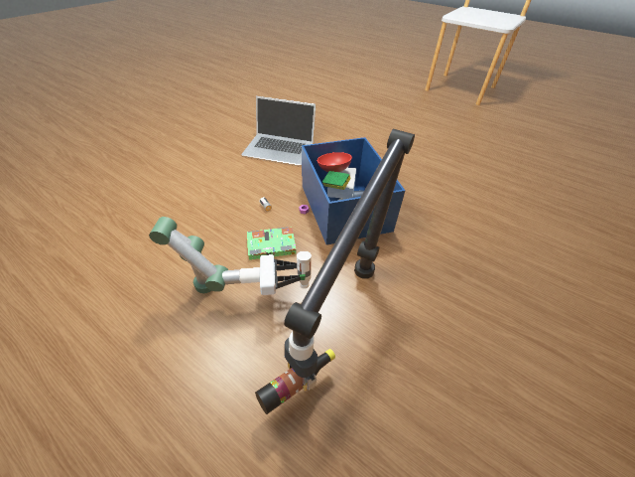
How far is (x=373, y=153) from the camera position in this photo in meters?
1.387

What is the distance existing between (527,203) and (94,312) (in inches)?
72.17

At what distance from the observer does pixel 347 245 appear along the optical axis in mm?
747

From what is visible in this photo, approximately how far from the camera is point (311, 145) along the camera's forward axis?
1.401 meters

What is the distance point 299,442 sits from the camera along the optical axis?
82.2cm

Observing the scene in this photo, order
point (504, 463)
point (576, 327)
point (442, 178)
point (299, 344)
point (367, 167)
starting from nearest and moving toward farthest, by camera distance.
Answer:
1. point (299, 344)
2. point (504, 463)
3. point (576, 327)
4. point (367, 167)
5. point (442, 178)

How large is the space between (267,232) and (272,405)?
680mm

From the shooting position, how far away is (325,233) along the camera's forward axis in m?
1.261

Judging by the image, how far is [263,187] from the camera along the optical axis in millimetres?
1543

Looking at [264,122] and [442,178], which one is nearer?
[442,178]

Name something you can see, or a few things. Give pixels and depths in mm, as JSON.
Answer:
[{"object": "book", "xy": [271, 242], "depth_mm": 1257}, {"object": "laptop", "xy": [281, 130], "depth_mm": 1813}, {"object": "bottle", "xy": [304, 267], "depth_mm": 1000}]

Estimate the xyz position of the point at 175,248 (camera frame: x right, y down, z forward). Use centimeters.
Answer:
(-42.4, 3.1, 95.3)

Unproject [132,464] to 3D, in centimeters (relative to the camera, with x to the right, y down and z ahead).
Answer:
(-45.2, 55.2, 78.2)

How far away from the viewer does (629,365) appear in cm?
98.4

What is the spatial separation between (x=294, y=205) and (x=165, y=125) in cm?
107.7

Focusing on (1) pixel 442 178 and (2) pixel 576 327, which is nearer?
(2) pixel 576 327

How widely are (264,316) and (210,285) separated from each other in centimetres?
20.7

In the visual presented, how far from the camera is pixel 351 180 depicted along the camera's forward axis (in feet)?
4.517
